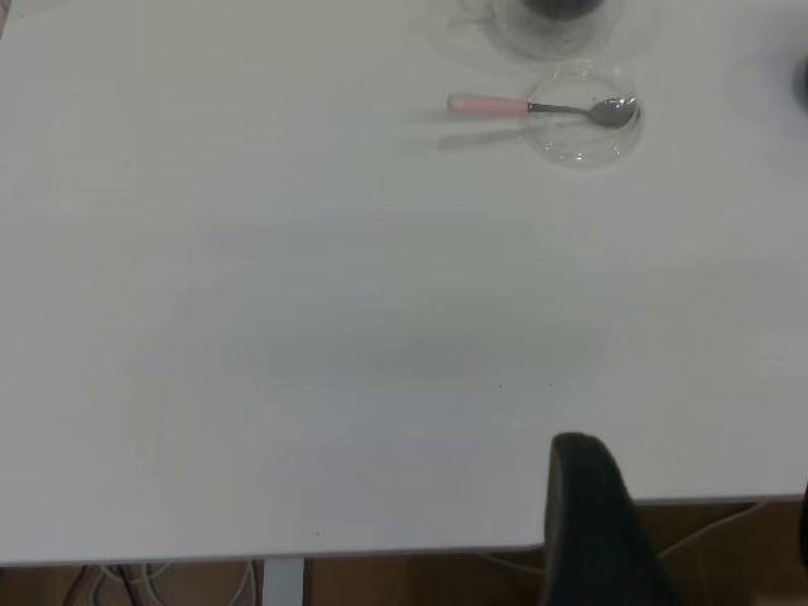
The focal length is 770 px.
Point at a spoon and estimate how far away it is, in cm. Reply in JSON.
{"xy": [612, 112], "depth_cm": 57.8}
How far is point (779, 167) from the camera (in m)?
0.555
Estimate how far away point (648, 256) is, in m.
0.527
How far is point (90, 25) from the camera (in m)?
0.627
